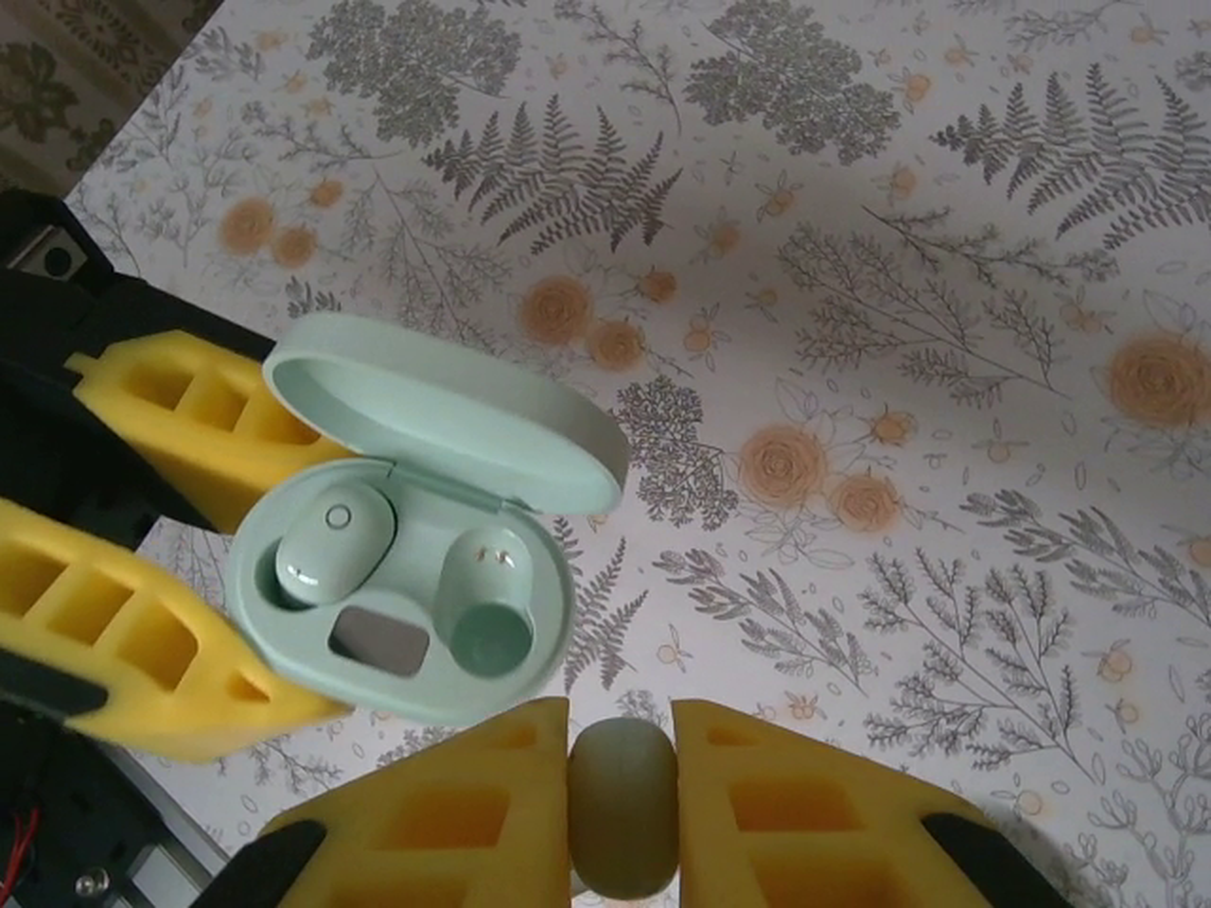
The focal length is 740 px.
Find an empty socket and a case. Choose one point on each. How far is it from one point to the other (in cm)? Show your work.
Empty socket: pixel (487, 602), depth ≈ 12.9 cm
Case: pixel (381, 653), depth ≈ 11.9 cm
Offset in the image plane ≈ 1.7 cm
Depth offset = 12.9 − 11.9 = 1.0 cm
Total distance = √(offset in the image plane² + depth offset²) = √(1.7² + 1.0²) = 2.0 cm
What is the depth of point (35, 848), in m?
0.37
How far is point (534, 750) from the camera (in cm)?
7.7
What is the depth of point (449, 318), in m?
0.41
